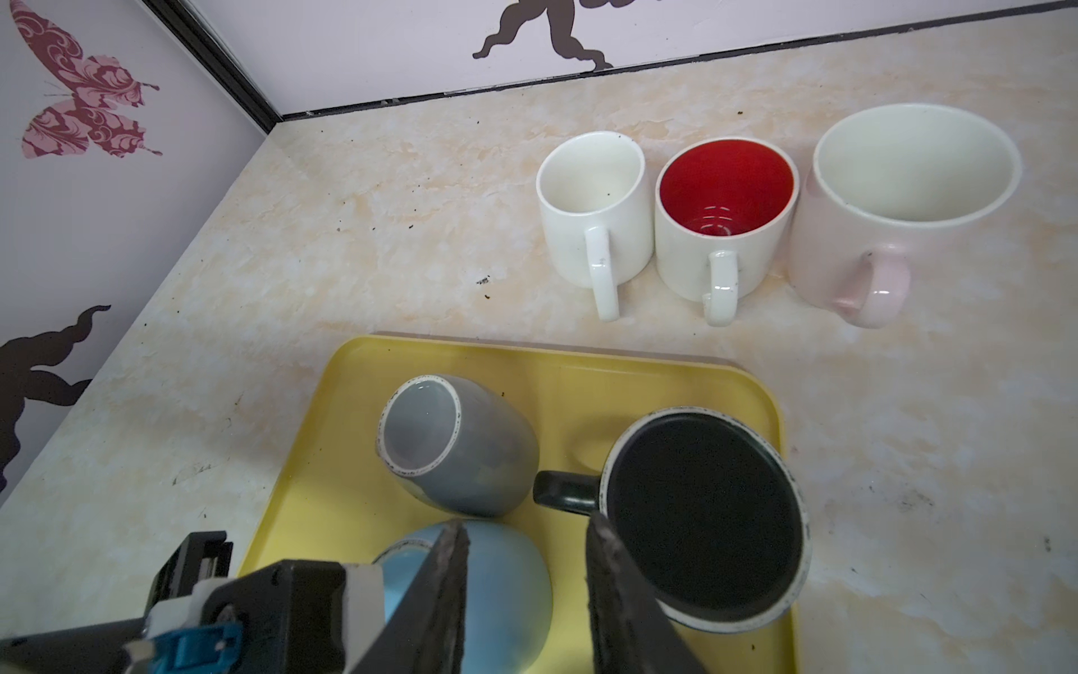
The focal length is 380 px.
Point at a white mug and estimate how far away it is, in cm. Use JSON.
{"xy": [593, 190], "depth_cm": 34.2}
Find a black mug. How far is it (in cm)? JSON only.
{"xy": [694, 490], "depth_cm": 16.1}
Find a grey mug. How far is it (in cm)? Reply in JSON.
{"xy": [458, 447], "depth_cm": 19.7}
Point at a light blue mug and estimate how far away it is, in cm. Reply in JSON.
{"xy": [511, 600], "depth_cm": 19.1}
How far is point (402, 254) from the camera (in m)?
0.430
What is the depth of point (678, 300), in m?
0.309
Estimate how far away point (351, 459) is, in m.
0.329
